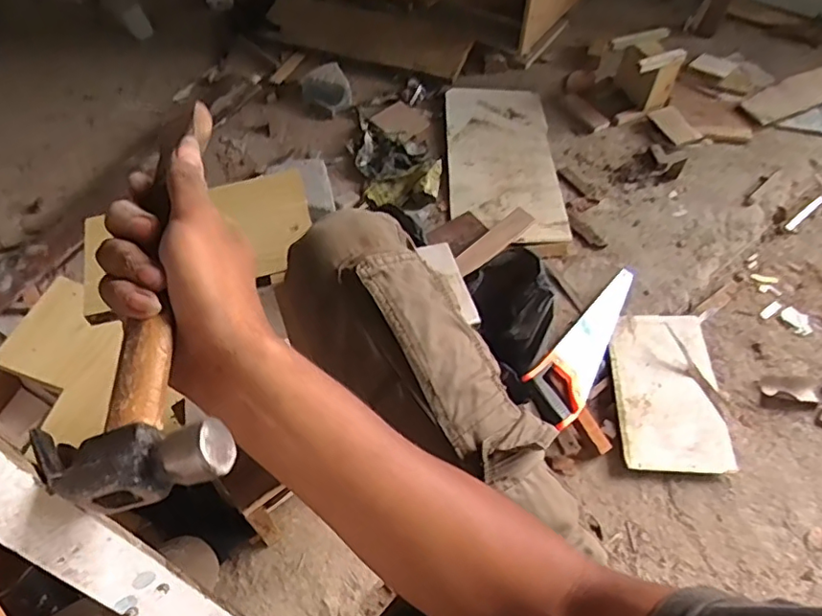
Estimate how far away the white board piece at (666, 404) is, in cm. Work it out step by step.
Edge pixels: (659, 315), (682, 473)
True size ≈ 31.8 cm
Apparent size = √((682 − 659)² + (473 − 315)²) = 160 px
Focal length ≈ 570 px
Depth = focal length × true size ÷ apparent size = 570 × 31.8 ÷ 160 = 113.3 cm
